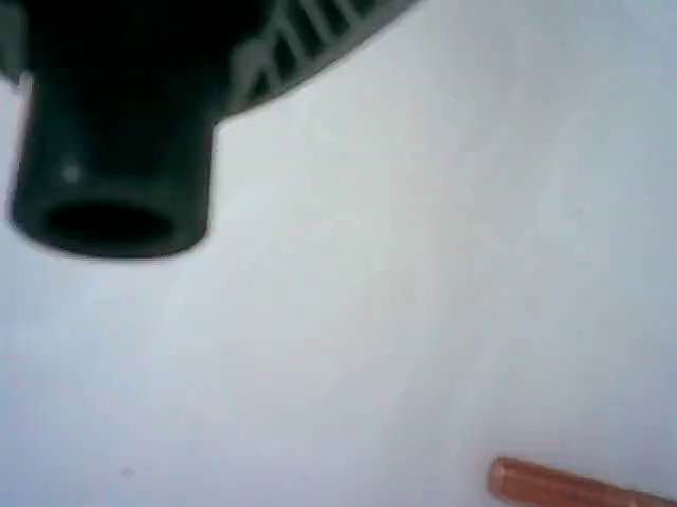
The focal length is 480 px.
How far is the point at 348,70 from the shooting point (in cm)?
22.5

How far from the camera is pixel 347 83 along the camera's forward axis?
22.6 centimetres

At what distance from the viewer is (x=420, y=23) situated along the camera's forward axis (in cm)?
22.2

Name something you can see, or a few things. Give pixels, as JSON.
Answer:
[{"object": "black sleeve", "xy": [107, 180]}]

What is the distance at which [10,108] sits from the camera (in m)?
0.222
